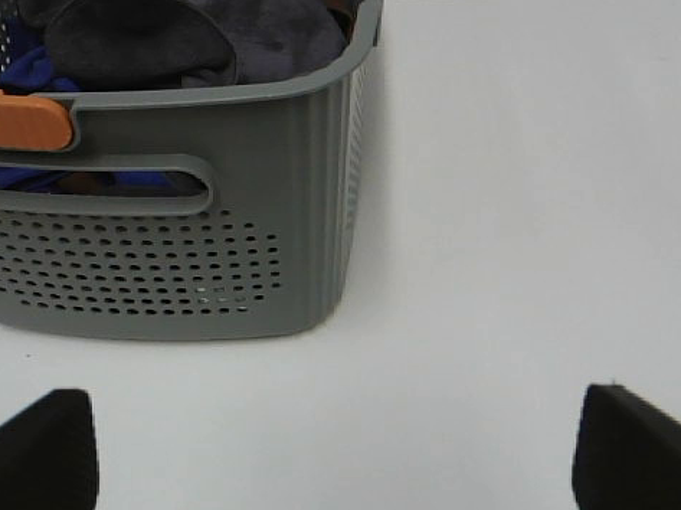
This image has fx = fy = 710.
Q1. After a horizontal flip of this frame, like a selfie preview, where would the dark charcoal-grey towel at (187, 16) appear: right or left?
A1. right

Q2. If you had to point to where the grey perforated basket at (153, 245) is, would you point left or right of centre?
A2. left

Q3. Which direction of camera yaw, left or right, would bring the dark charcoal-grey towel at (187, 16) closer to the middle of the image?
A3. left

